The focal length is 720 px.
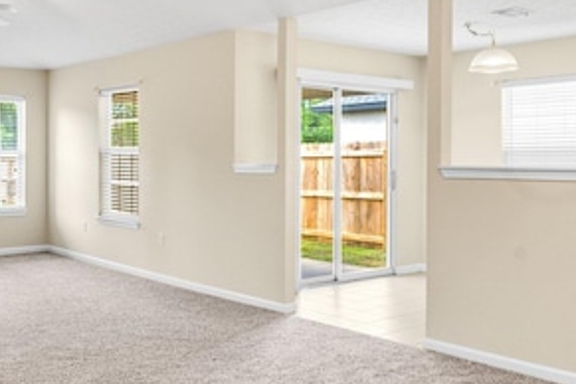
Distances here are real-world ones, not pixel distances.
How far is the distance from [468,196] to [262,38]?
2.68 metres

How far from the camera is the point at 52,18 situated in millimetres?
6273

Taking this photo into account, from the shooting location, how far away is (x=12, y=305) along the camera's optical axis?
19.7 feet

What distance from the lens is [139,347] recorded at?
189 inches

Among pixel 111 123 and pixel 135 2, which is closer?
pixel 135 2

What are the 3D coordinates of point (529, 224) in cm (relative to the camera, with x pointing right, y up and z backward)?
(142, -19, -448)

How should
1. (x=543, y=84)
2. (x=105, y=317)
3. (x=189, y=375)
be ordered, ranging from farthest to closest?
(x=543, y=84) → (x=105, y=317) → (x=189, y=375)

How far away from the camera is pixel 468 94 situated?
324 inches

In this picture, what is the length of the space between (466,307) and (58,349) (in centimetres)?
266

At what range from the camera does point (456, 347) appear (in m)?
4.87

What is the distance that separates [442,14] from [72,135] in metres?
5.36

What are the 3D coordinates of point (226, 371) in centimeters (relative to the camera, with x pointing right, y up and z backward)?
(-38, -106, -435)

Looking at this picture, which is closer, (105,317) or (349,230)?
(105,317)

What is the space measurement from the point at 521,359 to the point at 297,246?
2.29m

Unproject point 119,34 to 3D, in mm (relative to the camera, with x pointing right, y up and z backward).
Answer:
(-1629, 1520, -6762)

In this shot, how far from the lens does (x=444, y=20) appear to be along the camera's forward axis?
4.81 metres

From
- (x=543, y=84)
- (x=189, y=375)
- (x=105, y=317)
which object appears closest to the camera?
(x=189, y=375)

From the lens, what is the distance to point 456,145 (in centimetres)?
843

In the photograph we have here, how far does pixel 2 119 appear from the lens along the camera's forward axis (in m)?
8.93

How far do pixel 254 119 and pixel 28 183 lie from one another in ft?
13.2

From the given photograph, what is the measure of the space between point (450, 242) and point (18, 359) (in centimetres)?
286

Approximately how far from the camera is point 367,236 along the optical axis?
322 inches
